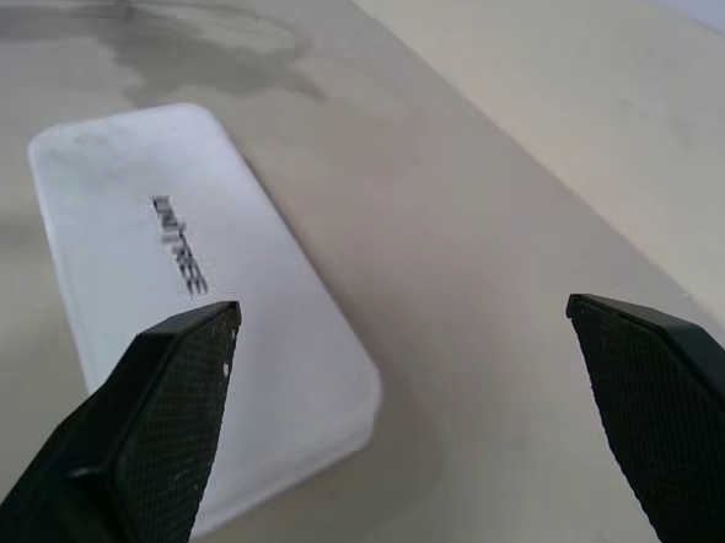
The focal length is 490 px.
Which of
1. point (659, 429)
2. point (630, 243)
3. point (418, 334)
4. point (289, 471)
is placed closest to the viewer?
point (659, 429)

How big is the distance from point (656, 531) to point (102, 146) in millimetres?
245

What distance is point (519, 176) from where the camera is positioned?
0.270 metres

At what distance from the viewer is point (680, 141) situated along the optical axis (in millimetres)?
331

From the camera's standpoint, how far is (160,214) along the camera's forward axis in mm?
197

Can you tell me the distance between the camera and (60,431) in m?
0.061

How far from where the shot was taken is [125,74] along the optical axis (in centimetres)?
28.6

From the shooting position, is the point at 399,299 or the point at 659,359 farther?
the point at 399,299

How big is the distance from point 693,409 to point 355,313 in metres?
0.127

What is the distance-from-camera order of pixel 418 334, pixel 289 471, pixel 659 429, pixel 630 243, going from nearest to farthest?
pixel 659 429 → pixel 289 471 → pixel 418 334 → pixel 630 243

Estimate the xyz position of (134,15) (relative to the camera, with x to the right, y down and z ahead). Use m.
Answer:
(-0.160, -0.180, 0.338)

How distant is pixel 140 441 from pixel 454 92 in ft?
1.024

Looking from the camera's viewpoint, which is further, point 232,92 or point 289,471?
point 232,92

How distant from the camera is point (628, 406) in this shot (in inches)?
3.13

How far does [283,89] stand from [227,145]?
3.02 inches

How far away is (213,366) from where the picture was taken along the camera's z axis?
87 mm

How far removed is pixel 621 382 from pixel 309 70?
28.9 cm

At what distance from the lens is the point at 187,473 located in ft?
0.240

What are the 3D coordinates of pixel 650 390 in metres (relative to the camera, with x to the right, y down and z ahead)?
(0.044, 0.018, 0.073)

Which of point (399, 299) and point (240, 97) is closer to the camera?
point (399, 299)

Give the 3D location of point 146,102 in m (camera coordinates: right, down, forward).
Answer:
(-0.119, -0.093, 0.266)

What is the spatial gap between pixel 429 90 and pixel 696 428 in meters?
0.294

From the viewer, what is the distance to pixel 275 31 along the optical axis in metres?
0.349
